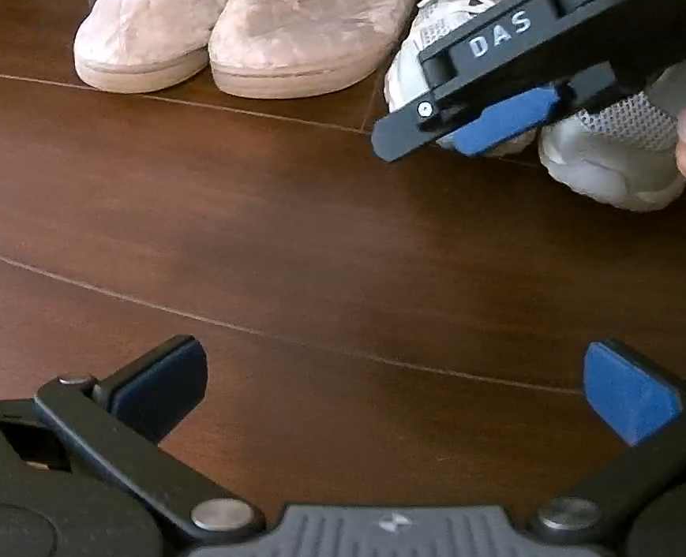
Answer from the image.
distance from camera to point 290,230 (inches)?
I'd say 10.4 inches.
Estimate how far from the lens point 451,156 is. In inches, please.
About 11.7 inches.
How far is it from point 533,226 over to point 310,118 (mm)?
~131 millimeters
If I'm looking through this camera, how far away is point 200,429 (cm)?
I'd estimate 21.2 centimeters.
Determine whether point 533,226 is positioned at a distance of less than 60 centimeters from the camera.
Yes.
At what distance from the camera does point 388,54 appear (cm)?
Somewhere near 34.4 centimeters.
